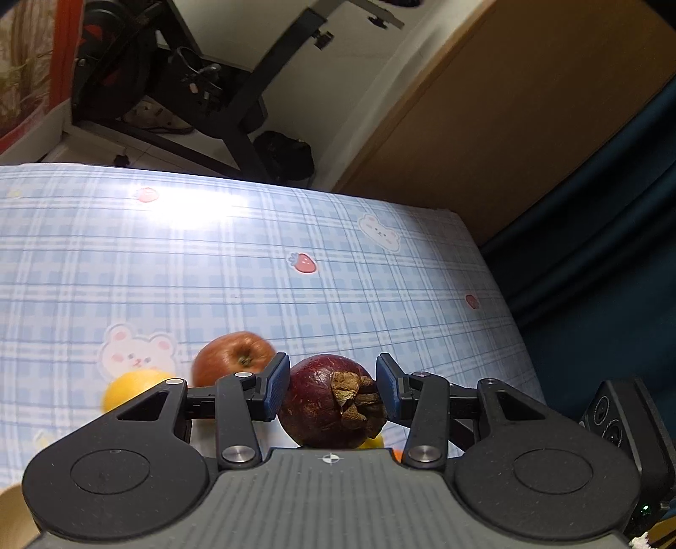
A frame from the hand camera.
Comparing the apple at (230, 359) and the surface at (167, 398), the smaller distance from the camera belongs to the surface at (167, 398).
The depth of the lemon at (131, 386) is 143mm.
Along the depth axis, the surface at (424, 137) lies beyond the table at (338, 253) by 116mm.
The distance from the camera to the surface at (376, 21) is 538mm.
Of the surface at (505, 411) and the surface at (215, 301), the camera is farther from the surface at (215, 301).
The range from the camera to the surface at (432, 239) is 459mm.
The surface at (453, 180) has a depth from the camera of 519mm.
